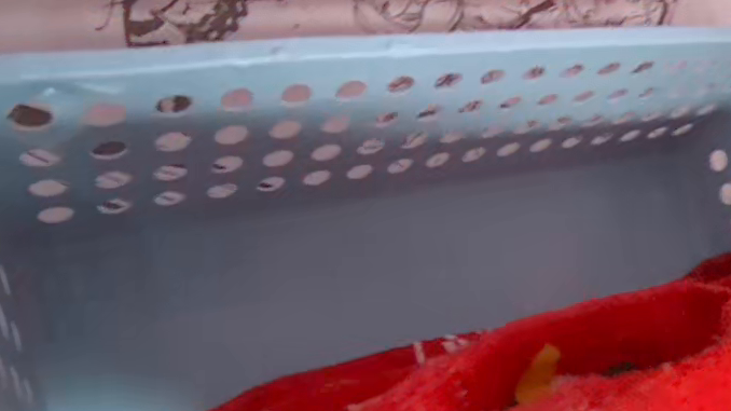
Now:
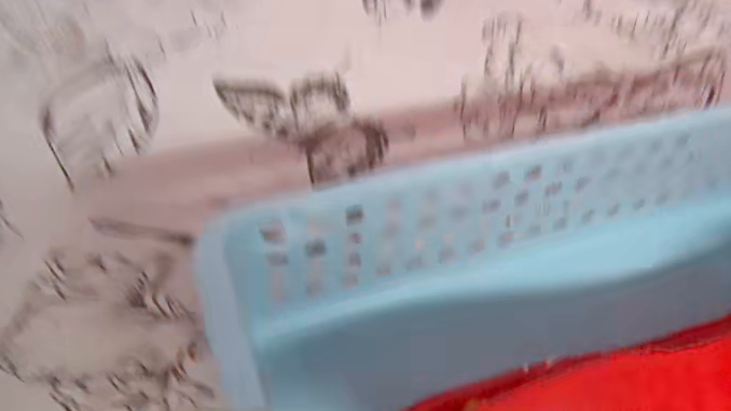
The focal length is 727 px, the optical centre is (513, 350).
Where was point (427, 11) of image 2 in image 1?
out of view
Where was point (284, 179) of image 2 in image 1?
[81, 33]
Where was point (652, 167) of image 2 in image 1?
[601, 96]
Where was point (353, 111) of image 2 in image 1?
out of view
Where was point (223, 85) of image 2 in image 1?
out of view
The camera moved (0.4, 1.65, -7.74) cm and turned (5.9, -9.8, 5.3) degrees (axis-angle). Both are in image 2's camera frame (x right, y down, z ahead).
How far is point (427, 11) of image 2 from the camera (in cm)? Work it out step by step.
In image 1: out of view, so can't triangulate
Depth ≈ 39.7 cm
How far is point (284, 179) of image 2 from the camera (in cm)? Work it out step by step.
In image 1: (81, 33)
Lens distortion: small, but non-square pixels can throw off triangulation
Depth ≈ 34.1 cm
